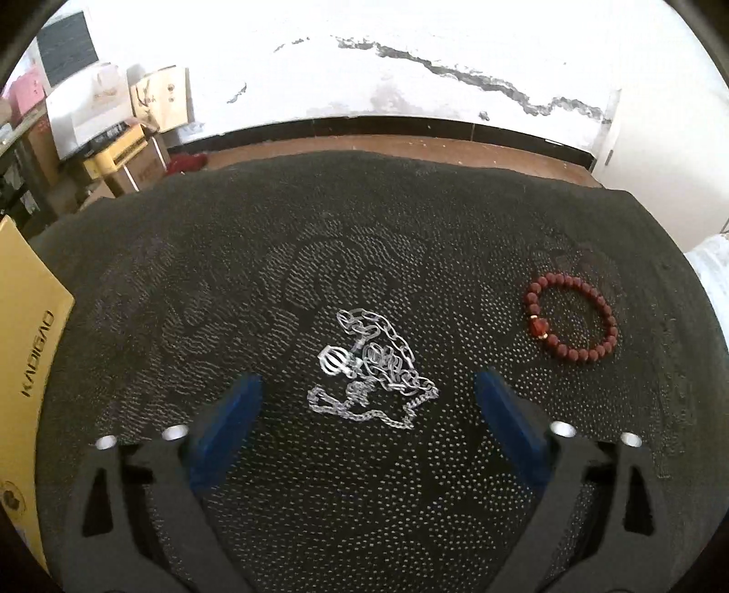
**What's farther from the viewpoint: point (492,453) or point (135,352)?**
I think point (135,352).

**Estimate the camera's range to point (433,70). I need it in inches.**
Point (433,70) sits about 37.2 inches away.

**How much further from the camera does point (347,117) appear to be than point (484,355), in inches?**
Point (347,117) is farther by 40.9 inches.

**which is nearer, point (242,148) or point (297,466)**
Closer: point (297,466)

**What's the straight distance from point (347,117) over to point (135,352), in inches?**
Roughly 54.2 inches.

